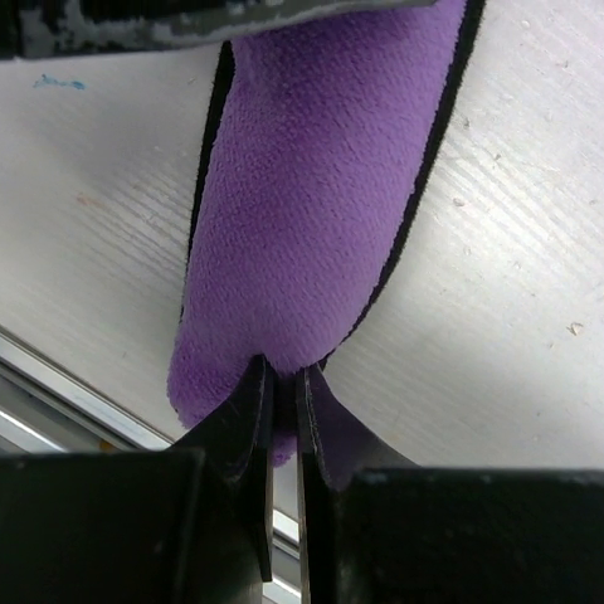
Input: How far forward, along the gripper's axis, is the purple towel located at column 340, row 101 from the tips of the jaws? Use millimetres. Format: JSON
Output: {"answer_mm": 20}
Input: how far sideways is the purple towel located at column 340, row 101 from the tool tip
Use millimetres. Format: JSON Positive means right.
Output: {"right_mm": 12}
